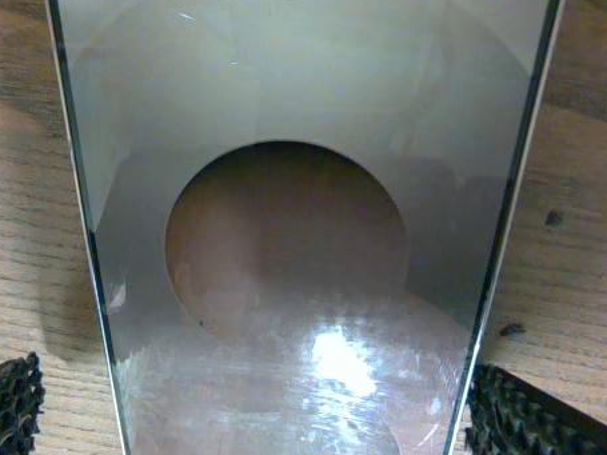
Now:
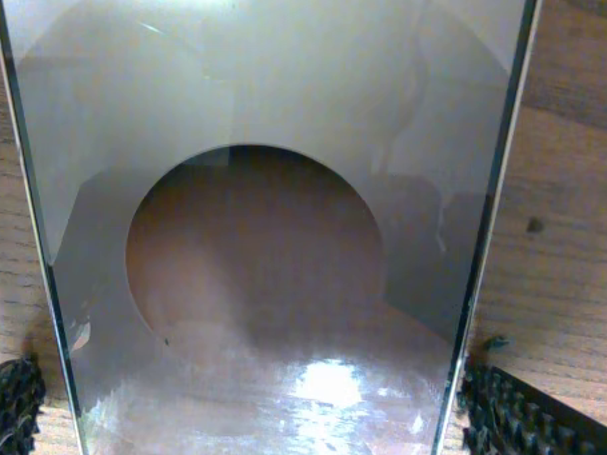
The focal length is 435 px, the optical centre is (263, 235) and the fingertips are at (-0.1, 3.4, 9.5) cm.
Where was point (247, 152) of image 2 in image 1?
[281, 146]
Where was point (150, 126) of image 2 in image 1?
[190, 121]
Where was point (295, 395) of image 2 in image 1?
[319, 375]
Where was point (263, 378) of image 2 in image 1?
[290, 358]
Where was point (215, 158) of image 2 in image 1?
[251, 151]
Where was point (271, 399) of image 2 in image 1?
[297, 379]
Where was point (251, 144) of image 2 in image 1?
[285, 140]
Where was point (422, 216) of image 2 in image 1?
[443, 208]
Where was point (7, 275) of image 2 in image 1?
[53, 259]
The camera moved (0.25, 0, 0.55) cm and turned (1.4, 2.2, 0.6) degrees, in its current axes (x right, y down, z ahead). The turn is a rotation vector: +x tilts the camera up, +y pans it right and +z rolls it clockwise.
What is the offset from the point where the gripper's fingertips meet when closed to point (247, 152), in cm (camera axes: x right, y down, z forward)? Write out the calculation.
In image 1: (281, 146)
Lens distortion: small
Corrected for the turn = (281, 146) rotated by (-1.4, -2.2, -0.6) degrees = (263, 157)
Disparity in x = 263 - 247 = 16 px
Pixels from centre = 263 - 263 = 0 px
Depth = (focal length · move right - pixels from centre · move ahead) / disparity = (435 · 0.25 - 0 · 0.55) / 16 = (108.75 - 0) / 16 = 108.75 / 16 = 6.8 cm
Right of the camera = (x - centre x) · depth / focal length = (247 - 263) · 6.8 / 435 = -0.3 cm
Down from the camera = (y - centre y) · depth / focal length = (152 - 235) · 6.8 / 435 = -1.3 cm
Offset = (right, down, depth) - fingertips = (-0.3, -1.3, 6.8) - (-0.1, 3.4, 9.5) = (-0.2, -4.7, -2.7) cm
Between the fingers? no
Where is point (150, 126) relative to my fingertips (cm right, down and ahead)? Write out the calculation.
In image 1: (190, 121)
Lens distortion: small
Corrected for the turn = (190, 121) rotated by (-1.4, -2.2, -0.6) degrees = (172, 132)
Disparity in x = 172 - 150 = 22 px
Pixels from centre = 172 - 263 = -91 px
Depth = (focal length · move right - pixels from centre · move ahead) / disparity = (435 · 0.25 - (-91) · 0.55) / 22 = (108.75 - (-50.05)) / 22 = 158.8 / 22 = 7.2 cm
Right of the camera = (x - centre x) · depth / focal length = (150 - 263) · 7.2 / 435 = -1.9 cm
Down from the camera = (y - centre y) · depth / focal length = (126 - 235) · 7.2 / 435 = -1.8 cm
Offset = (right, down, depth) - fingertips = (-1.9, -1.8, 7.2) - (-0.1, 3.4, 9.5) = (-1.8, -5.2, -2.3) cm
Between the fingers? no
